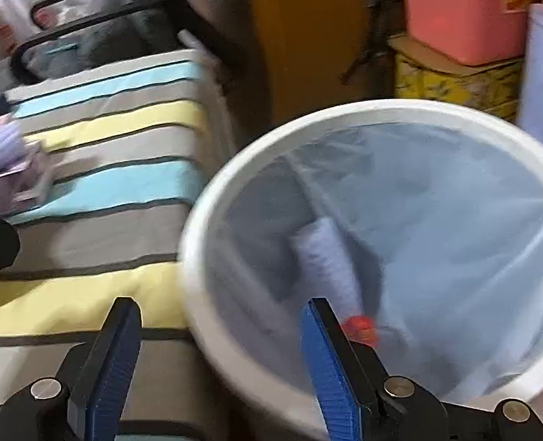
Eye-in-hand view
What's the depth to the spot at (129, 167) in inches? Use a full sentence.
From the lens, the spot at (129, 167) is about 12.0 inches away.
Can you tell how far the spot at (266, 342) is from the camera in inches? Use a full sentence.
By my estimate, the spot at (266, 342) is 9.2 inches from the camera.
I need to know: is the spot at (275, 92) nearer the camera than the spot at (31, 115) is? Return a boolean.
false
In terms of distance to the camera, which is greater: the spot at (375, 399) or the spot at (24, 335)? Use a full sentence.
Between the spot at (375, 399) and the spot at (24, 335), the more distant from the lens is the spot at (24, 335).
how far away is the spot at (533, 152) from the spot at (24, 335)
(in inches) Use a full sentence.
The actual distance between the spot at (24, 335) and the spot at (533, 152) is close to 13.1 inches.
How far from the camera would you say the spot at (533, 152) is in inches? Use a full sentence.
Looking through the camera, the spot at (533, 152) is about 8.9 inches away.
